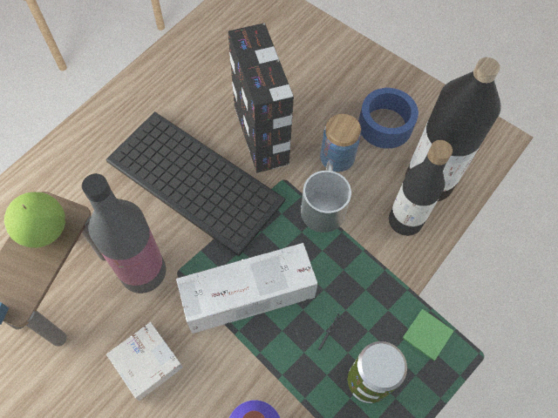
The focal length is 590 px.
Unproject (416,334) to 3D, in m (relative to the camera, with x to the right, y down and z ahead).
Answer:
(0.215, 0.197, 0.922)

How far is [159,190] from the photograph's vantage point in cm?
101.3

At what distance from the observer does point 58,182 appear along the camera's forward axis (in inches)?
40.78

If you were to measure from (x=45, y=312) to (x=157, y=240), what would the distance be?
8.16 inches

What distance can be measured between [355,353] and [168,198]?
1.321ft

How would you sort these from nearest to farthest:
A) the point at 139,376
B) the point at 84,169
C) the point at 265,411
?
1. the point at 265,411
2. the point at 139,376
3. the point at 84,169

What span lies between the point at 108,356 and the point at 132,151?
0.364 metres

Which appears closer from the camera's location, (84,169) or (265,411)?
(265,411)

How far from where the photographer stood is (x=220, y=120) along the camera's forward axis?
1.099m

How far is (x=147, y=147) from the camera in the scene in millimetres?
1053

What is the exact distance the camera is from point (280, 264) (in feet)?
2.956

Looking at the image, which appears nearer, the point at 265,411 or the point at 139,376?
the point at 265,411

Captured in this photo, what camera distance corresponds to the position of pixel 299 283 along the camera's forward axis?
888 millimetres

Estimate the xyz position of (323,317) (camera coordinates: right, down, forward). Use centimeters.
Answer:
(7.2, 17.3, 93.8)

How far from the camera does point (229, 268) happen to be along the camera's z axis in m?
0.896

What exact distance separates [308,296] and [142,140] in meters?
0.412

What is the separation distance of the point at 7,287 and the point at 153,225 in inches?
10.50

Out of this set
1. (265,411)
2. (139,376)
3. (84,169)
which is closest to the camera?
(265,411)

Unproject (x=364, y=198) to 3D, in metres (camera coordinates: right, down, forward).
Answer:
(0.149, -0.018, 1.032)

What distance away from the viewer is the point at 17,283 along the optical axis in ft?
2.641

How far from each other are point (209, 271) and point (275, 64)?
0.333 m

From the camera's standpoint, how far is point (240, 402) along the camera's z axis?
0.879 meters
